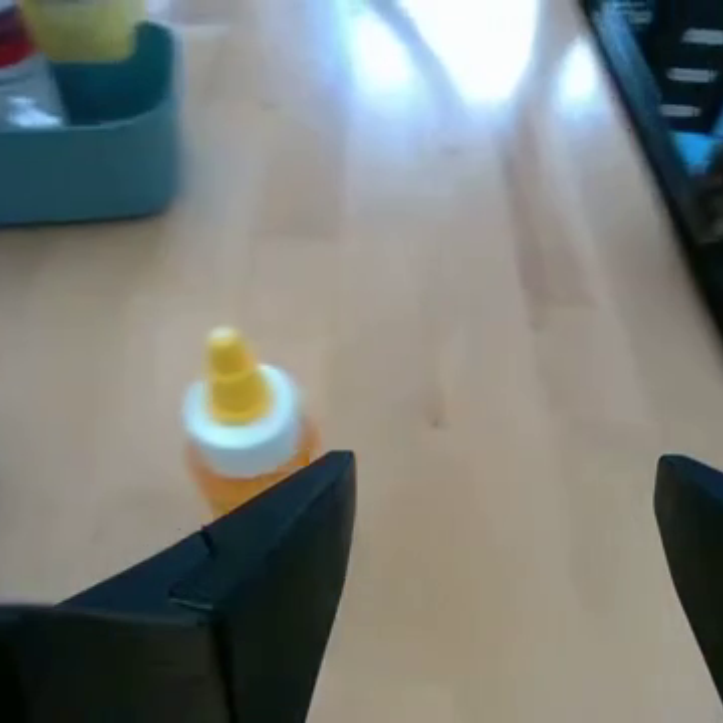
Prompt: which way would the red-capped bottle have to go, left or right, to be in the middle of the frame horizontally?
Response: right

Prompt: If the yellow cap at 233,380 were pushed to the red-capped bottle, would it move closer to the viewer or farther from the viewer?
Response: farther

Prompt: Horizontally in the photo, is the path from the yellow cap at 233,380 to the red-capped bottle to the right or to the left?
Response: left

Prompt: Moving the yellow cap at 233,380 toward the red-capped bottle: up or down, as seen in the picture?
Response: up

